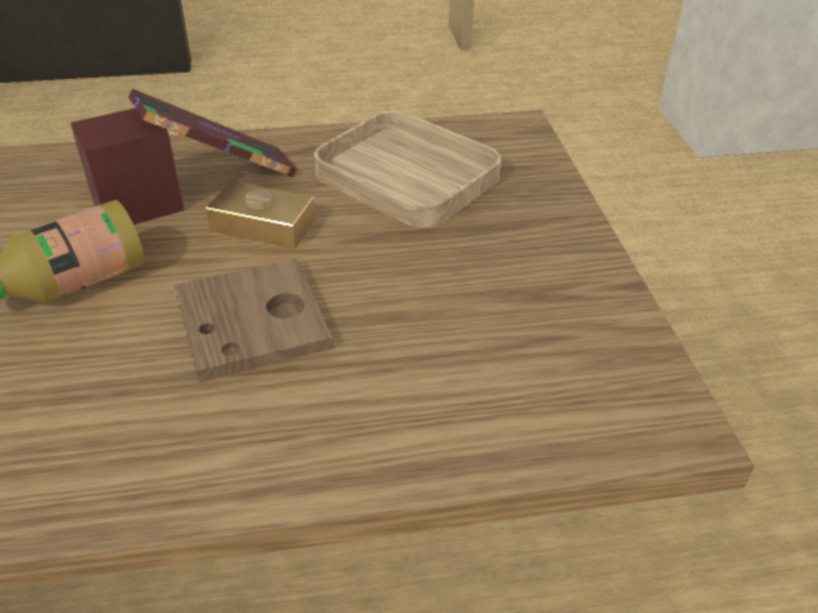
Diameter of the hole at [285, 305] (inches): 1.3
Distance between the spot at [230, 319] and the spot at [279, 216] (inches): 5.2
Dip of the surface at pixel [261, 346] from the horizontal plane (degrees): 1
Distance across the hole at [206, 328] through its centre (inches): 0.5
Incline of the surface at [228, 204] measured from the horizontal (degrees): 1
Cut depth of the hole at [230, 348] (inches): 0.2
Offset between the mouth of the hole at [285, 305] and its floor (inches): 0.4
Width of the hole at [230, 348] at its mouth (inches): 0.6
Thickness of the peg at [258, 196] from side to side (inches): 1.0
